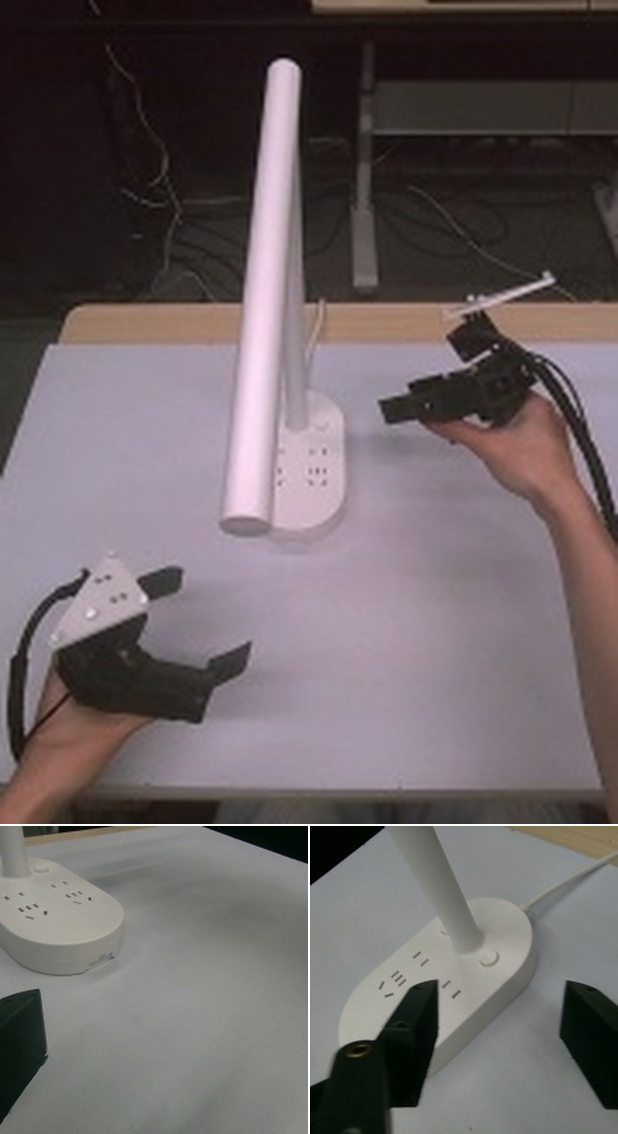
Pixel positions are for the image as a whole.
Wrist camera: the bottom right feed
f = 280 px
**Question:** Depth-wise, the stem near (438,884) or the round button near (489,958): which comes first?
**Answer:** the stem

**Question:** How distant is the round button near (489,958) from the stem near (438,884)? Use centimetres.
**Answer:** ~6.9 centimetres

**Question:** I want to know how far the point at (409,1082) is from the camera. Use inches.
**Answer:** ~3.0 inches

